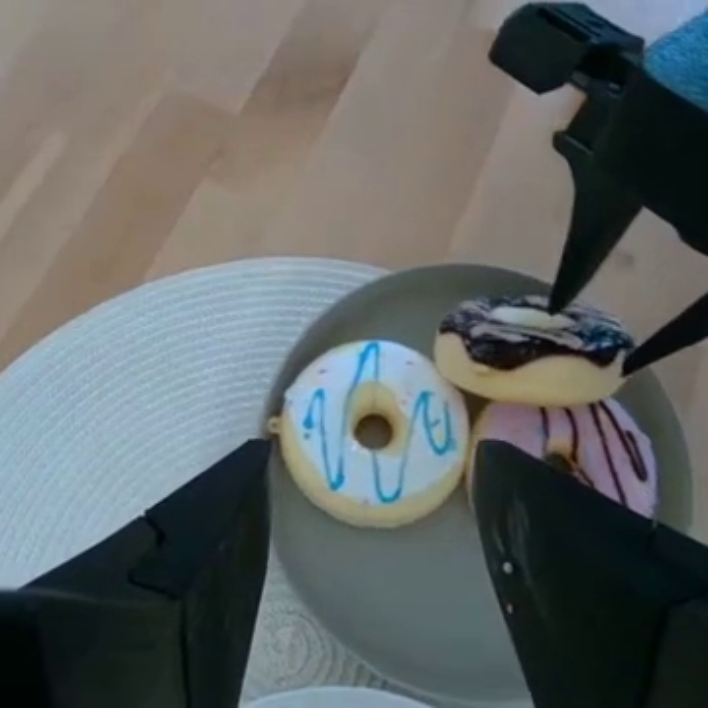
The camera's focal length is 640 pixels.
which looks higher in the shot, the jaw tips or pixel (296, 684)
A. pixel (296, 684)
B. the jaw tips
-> B.
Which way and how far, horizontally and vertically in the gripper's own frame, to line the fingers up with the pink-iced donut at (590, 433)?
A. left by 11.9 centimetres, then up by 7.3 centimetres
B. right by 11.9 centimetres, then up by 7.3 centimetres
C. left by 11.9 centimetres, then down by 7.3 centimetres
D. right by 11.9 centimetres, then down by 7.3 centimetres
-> D.
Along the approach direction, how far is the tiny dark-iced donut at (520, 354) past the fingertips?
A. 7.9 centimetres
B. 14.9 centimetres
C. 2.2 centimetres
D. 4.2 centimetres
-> B.
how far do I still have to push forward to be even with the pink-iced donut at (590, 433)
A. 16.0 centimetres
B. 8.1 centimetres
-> A.
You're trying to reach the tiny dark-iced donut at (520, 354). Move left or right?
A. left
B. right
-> B.
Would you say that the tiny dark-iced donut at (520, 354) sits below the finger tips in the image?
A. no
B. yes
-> A.
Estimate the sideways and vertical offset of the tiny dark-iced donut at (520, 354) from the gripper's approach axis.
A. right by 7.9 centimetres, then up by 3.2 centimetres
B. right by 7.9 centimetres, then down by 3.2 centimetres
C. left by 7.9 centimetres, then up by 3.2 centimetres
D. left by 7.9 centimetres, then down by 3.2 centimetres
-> B.
